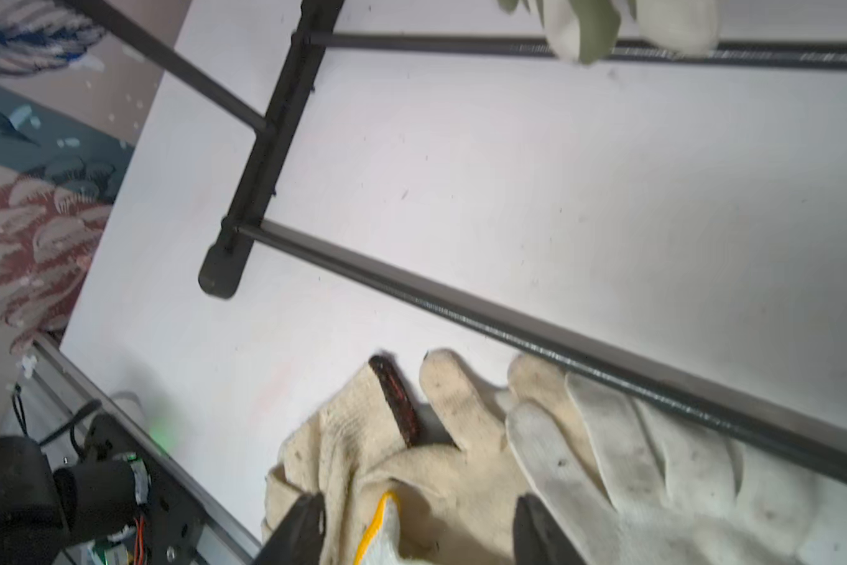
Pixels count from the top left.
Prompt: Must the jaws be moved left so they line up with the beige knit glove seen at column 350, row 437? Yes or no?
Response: Yes.

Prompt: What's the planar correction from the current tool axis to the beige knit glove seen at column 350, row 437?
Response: Left: 4.5 cm, down: 13.8 cm.

